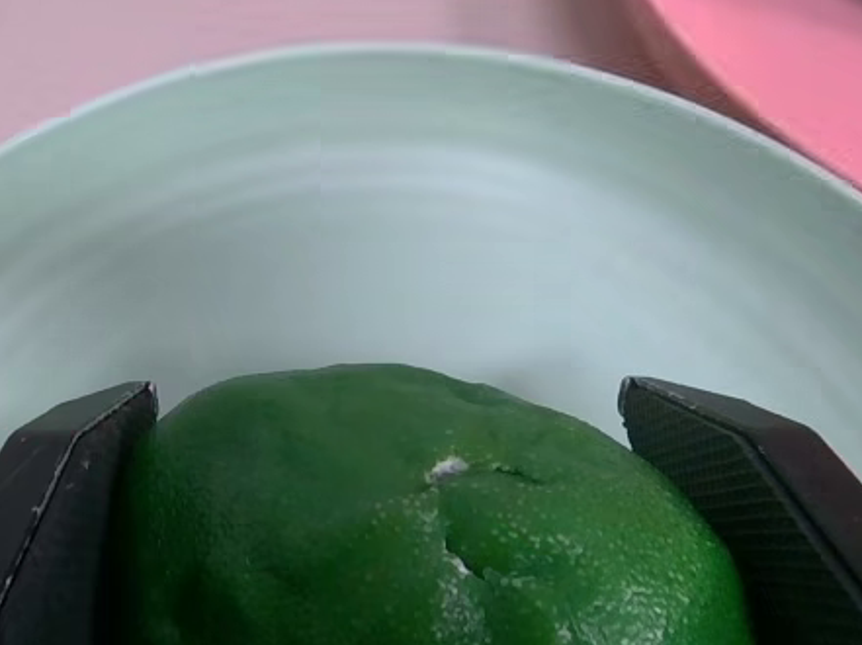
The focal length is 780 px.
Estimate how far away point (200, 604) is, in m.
0.070
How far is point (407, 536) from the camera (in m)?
0.065
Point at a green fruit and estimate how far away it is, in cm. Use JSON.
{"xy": [413, 591], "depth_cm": 6.3}
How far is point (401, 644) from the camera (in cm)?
6.1
